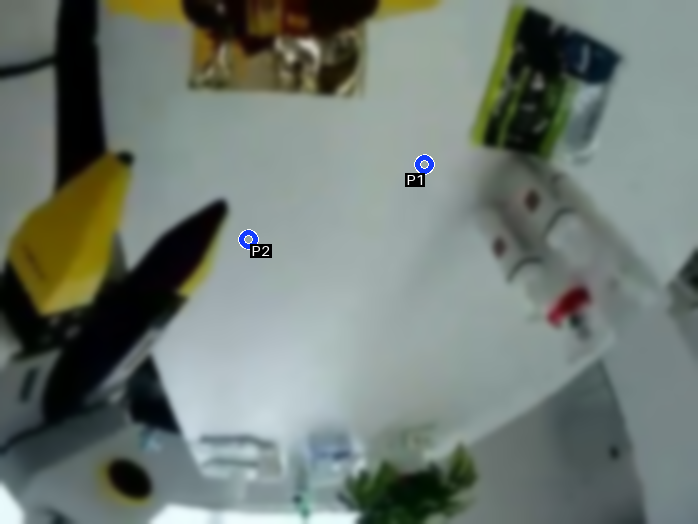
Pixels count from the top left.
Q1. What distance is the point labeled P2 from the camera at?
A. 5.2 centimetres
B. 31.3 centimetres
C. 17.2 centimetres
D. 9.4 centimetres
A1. B. 31.3 centimetres

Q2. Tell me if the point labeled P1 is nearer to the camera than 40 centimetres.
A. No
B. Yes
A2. B. Yes

